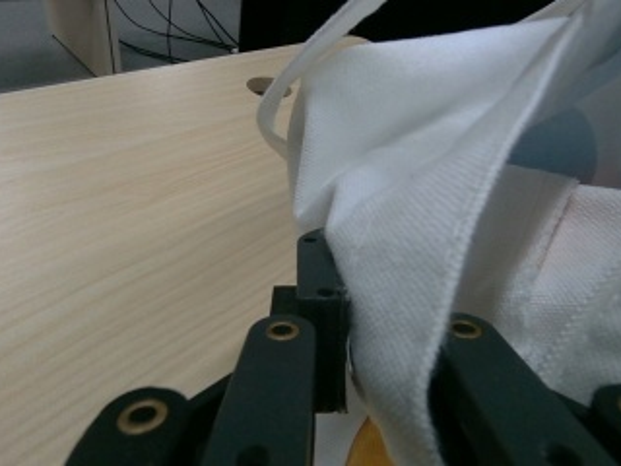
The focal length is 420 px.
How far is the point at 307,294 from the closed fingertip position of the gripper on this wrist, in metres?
0.035

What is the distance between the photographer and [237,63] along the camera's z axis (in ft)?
1.613

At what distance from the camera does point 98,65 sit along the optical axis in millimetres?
1663

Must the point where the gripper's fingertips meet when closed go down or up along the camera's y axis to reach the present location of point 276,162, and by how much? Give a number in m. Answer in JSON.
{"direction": "up", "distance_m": 0.068}

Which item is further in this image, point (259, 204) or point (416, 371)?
point (259, 204)

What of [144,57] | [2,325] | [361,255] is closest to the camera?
[361,255]

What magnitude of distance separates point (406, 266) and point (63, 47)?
224.2 cm

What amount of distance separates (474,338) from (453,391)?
0.034ft

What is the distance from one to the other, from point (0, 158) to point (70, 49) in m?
1.859

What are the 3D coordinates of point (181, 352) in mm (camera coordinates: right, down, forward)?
(-67, 62, 220)

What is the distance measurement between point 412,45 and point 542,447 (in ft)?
0.449

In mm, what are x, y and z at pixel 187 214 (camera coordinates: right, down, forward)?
(-86, -13, 294)

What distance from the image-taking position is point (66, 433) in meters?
0.182

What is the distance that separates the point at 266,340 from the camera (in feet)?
0.222

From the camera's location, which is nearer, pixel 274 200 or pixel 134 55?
pixel 274 200

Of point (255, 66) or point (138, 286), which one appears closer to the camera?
point (138, 286)

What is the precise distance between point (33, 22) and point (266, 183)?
2267mm

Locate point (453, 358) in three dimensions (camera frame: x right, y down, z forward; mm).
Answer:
(22, 20, 65)

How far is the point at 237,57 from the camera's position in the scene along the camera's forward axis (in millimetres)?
504

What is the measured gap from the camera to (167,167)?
327 mm

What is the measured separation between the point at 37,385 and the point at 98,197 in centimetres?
13.6

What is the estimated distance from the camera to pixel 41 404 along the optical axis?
0.189 m

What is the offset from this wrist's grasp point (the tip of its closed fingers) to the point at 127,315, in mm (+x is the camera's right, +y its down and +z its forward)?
(-110, 37, 116)

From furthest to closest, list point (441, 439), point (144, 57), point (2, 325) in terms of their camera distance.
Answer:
1. point (144, 57)
2. point (2, 325)
3. point (441, 439)

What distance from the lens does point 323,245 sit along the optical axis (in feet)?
0.345

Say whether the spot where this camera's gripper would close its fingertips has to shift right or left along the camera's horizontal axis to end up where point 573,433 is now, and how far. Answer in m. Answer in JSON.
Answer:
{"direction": "right", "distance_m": 0.022}

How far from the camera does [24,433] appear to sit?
17.9 centimetres
